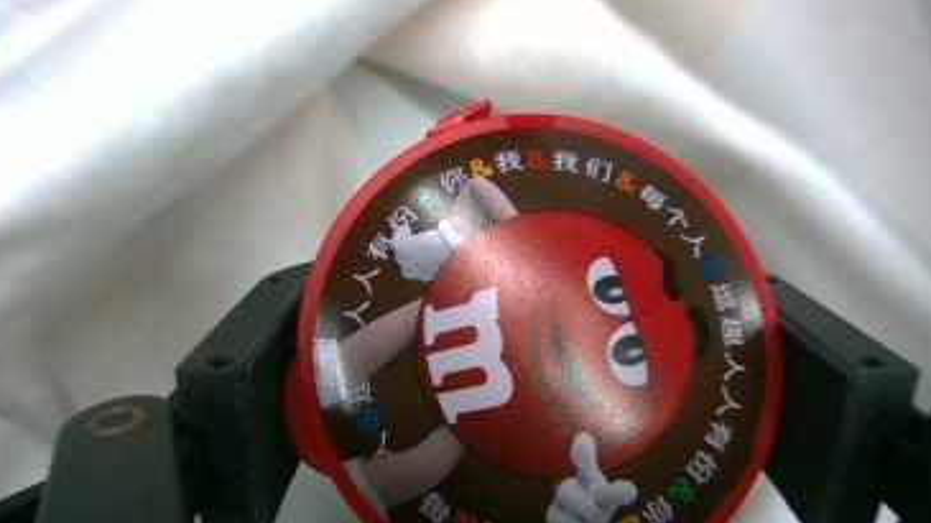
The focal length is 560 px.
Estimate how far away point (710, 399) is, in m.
0.076
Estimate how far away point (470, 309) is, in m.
0.077
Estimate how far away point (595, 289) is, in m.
0.078
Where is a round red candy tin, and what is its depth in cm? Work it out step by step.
Pixel: (534, 381)
Edge pixels: (299, 332), (776, 332)
Apparent span = 776 − 299 = 477 px
Physical span ≈ 6.7 cm
Distance = focal length × physical span ÷ apparent span = 560 × 6.7 ÷ 477 = 7.9 cm
